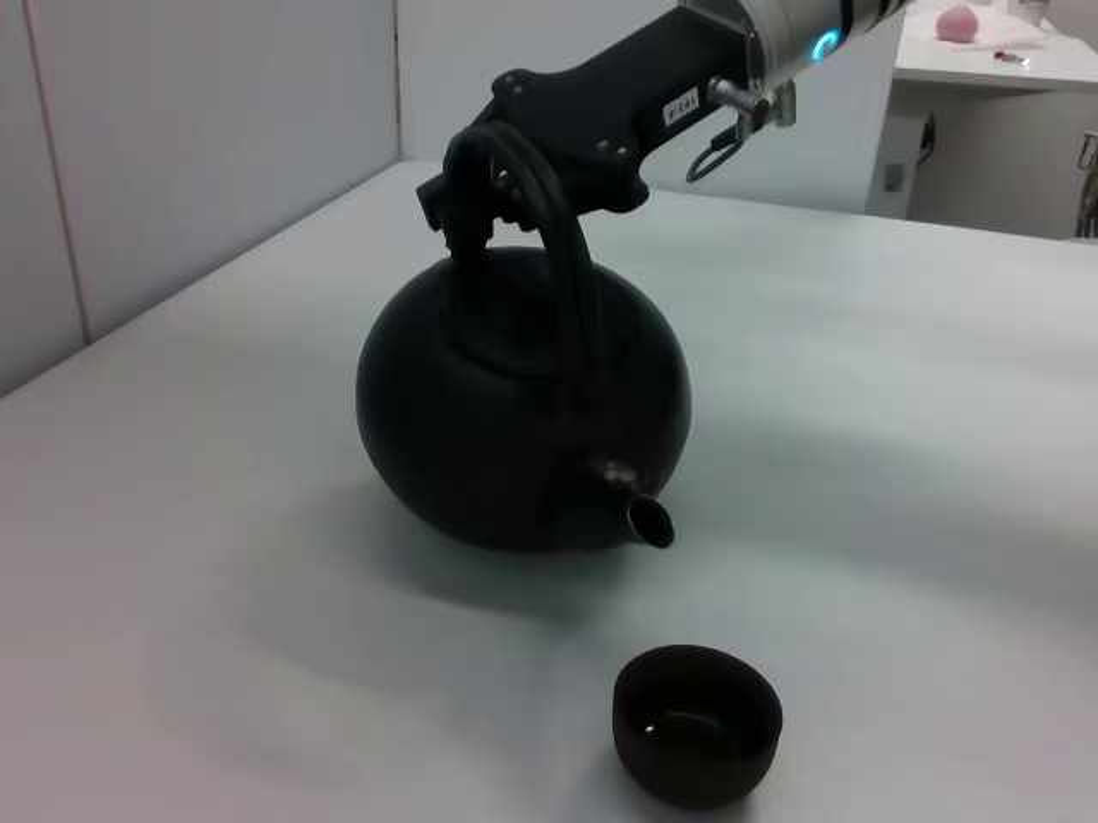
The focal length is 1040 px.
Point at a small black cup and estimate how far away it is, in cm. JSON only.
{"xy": [695, 712], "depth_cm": 34.1}
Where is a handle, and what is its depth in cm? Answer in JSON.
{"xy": [486, 150], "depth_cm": 37.0}
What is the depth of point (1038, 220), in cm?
205.4
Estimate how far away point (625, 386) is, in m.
0.378
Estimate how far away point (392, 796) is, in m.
0.323
